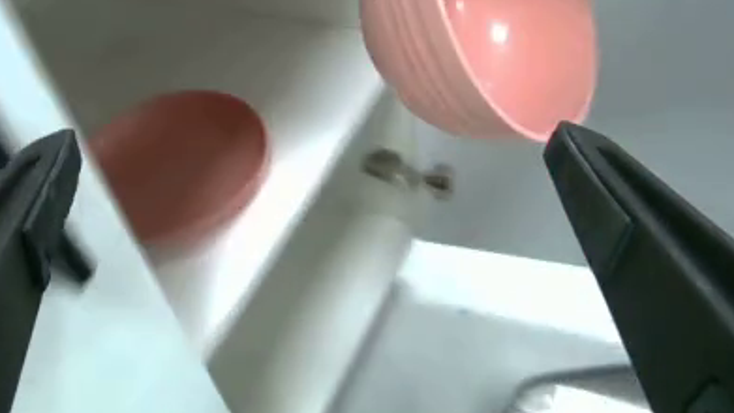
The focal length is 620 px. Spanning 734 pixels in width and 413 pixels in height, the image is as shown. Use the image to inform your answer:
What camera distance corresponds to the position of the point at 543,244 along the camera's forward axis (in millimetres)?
746

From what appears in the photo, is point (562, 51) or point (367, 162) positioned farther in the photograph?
point (367, 162)

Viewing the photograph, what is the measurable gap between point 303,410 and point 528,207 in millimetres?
329

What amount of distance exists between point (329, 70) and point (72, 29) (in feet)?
1.094

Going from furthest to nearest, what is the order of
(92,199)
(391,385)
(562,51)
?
(391,385), (562,51), (92,199)

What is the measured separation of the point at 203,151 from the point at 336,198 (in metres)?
0.315

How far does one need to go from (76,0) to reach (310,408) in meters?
0.551

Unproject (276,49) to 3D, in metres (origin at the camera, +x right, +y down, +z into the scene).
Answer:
(-0.092, -0.160, 0.617)

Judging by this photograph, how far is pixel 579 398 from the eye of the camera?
0.794m

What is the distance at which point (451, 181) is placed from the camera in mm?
708

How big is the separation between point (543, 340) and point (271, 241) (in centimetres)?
51.1

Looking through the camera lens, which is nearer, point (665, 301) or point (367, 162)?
point (665, 301)

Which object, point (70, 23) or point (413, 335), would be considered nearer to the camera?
point (70, 23)

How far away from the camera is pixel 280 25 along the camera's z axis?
2.058 ft

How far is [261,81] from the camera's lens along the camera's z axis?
583 millimetres

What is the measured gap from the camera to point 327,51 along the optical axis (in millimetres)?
609

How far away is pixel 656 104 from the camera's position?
58.0cm

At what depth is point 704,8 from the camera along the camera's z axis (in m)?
0.510

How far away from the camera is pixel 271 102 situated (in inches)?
22.05

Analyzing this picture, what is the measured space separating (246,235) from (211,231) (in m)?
0.027

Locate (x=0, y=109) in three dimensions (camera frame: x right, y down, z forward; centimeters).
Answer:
(-11.9, -3.1, 18.5)

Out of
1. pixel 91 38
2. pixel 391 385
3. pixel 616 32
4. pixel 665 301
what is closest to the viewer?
pixel 665 301

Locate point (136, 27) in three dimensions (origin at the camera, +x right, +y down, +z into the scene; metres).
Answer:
(-0.262, -0.204, 0.665)
